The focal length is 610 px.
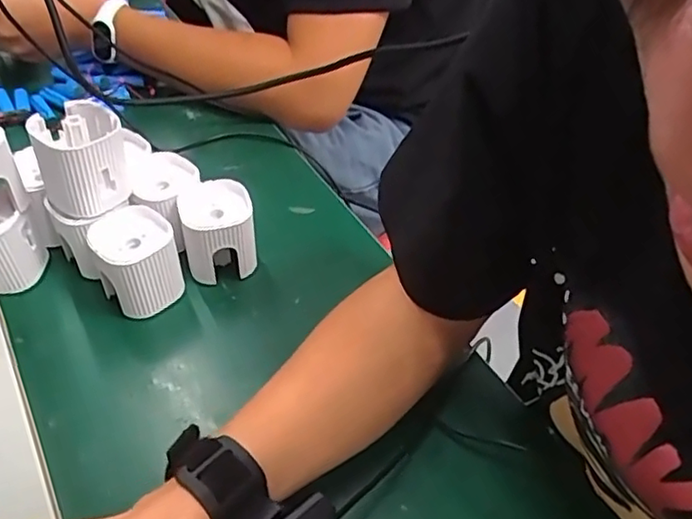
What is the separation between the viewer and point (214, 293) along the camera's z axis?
1.621 ft

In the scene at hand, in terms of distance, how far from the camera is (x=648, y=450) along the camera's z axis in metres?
0.23

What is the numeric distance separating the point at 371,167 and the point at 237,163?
0.25m

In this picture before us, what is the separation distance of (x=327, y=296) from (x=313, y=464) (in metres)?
0.17

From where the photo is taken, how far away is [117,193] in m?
0.46

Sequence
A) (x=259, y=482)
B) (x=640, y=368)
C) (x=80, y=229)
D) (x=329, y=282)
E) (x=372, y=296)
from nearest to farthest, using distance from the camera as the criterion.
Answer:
(x=640, y=368) → (x=259, y=482) → (x=372, y=296) → (x=80, y=229) → (x=329, y=282)

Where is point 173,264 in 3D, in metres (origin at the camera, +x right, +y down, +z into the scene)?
(-0.130, 0.003, 0.461)

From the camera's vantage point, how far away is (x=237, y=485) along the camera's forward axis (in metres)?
0.30

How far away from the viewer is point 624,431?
0.24 meters

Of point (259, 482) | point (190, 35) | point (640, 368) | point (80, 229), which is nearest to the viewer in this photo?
point (640, 368)

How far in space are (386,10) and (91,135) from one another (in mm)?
351

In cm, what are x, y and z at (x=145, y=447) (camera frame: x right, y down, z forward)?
(-13.2, 12.4, 40.3)

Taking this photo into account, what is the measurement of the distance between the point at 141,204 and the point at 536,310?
0.990 feet

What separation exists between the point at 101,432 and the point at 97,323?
96 mm

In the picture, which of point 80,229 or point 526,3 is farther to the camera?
point 80,229

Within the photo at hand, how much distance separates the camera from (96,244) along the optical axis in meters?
0.44

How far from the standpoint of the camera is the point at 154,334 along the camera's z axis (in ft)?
1.55

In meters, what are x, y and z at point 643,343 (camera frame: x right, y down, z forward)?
(0.120, 0.034, 0.246)

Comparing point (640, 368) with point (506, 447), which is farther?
point (506, 447)

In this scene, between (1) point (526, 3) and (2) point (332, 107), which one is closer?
(1) point (526, 3)

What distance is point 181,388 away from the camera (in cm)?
43.4

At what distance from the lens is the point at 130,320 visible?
47.2cm

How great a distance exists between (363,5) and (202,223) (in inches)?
12.01
